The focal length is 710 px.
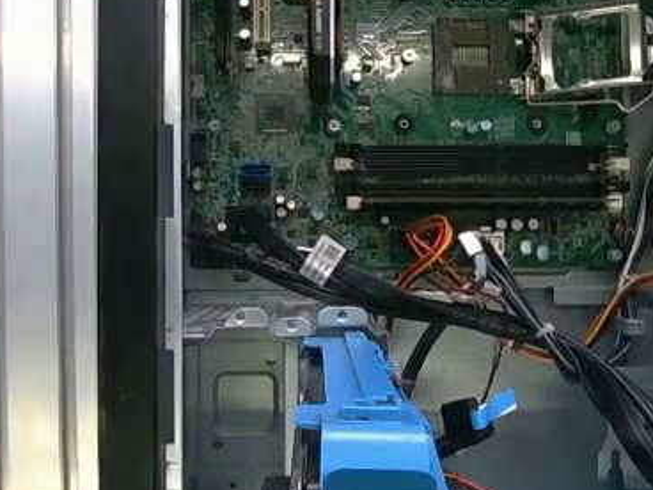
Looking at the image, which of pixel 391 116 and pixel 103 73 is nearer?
pixel 103 73

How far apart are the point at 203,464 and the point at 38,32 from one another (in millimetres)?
267

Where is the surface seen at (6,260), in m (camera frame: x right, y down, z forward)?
(-0.185, 0.009, 0.403)

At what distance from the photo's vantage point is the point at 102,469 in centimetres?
22.9

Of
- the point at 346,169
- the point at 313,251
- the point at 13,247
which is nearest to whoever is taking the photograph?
the point at 313,251

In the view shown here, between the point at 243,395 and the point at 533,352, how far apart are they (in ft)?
0.538

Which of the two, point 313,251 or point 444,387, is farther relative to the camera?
point 444,387

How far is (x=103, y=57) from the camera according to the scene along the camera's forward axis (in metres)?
0.231

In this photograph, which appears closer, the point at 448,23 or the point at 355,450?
the point at 355,450

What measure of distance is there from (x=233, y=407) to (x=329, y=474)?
30.0 centimetres

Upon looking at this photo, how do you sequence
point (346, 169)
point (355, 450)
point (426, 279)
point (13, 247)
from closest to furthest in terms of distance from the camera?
1. point (355, 450)
2. point (426, 279)
3. point (346, 169)
4. point (13, 247)

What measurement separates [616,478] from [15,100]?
38.6 cm

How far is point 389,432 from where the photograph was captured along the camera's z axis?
0.119 metres

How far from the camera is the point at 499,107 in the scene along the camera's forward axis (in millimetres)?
395

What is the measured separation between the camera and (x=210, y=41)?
0.388 meters

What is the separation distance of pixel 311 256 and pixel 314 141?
9.6cm

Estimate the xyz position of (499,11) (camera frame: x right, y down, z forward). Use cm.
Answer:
(9.7, -13.1, 39.6)

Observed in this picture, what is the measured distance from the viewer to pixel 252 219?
1.115 feet

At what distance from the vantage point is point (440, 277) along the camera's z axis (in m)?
0.344

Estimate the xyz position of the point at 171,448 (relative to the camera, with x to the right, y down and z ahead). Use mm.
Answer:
(-52, 68, 236)

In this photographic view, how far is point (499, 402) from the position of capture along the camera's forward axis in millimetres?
256

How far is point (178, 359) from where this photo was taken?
0.237 metres

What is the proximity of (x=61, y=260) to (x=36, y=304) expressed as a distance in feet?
0.096
